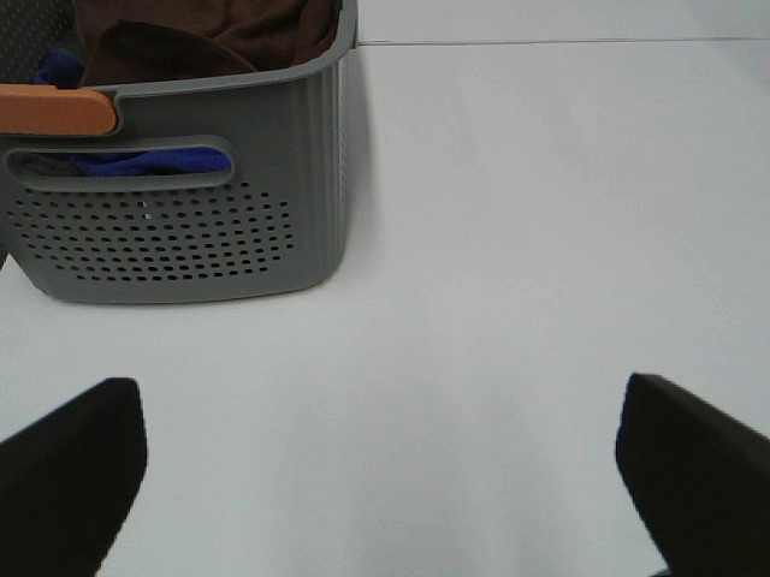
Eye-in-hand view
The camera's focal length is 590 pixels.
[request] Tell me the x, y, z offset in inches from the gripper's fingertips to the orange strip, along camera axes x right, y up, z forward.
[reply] (-6.3, 4.2, 6.7)
